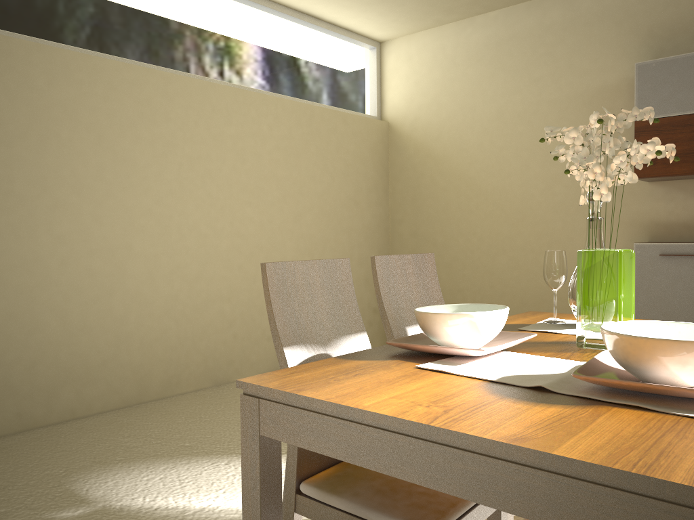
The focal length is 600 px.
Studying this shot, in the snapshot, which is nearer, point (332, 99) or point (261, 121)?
point (261, 121)

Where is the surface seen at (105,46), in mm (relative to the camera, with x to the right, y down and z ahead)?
(-1541, -1364, 3834)

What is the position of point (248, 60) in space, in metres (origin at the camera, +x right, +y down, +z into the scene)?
(-0.77, -1.56, 4.71)

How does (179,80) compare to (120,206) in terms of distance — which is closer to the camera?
(120,206)

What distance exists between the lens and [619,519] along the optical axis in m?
0.75

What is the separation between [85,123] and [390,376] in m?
3.10

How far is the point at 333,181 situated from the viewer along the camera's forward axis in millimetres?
5305

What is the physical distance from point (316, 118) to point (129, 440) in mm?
3032

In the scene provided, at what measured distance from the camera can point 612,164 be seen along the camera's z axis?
146 cm

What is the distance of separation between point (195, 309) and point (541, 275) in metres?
2.77

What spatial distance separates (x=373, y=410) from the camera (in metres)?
1.00

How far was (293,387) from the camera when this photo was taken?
116cm

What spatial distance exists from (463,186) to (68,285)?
3.35 metres

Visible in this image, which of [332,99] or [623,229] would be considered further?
[332,99]

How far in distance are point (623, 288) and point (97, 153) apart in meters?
3.22

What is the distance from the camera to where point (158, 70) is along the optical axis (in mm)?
4103

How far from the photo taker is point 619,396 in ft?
3.47

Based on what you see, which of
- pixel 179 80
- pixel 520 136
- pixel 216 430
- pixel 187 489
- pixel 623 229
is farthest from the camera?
pixel 520 136

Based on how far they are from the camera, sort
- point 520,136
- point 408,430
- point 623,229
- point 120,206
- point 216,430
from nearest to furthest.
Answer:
1. point 408,430
2. point 216,430
3. point 120,206
4. point 623,229
5. point 520,136

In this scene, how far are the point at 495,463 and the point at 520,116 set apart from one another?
15.0ft

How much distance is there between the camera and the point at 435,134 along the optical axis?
555cm

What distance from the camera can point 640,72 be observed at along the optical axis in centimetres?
407

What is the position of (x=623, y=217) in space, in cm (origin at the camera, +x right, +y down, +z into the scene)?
(207, -32, 450)
